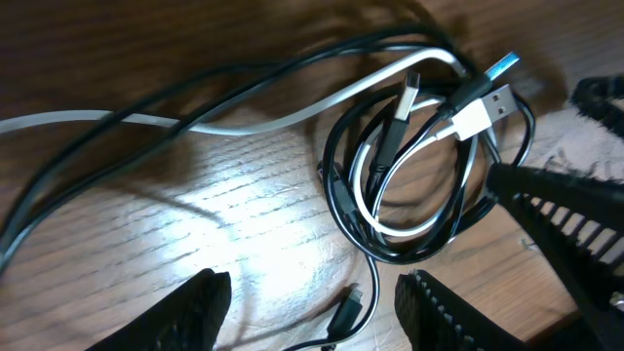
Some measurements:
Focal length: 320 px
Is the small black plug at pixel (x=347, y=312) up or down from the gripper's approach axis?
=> down
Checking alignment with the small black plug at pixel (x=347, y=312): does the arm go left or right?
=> right
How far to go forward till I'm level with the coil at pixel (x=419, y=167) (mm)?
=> approximately 76 mm
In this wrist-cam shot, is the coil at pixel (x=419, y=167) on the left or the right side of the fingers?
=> right
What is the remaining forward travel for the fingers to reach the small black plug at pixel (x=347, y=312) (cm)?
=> approximately 5.2 cm
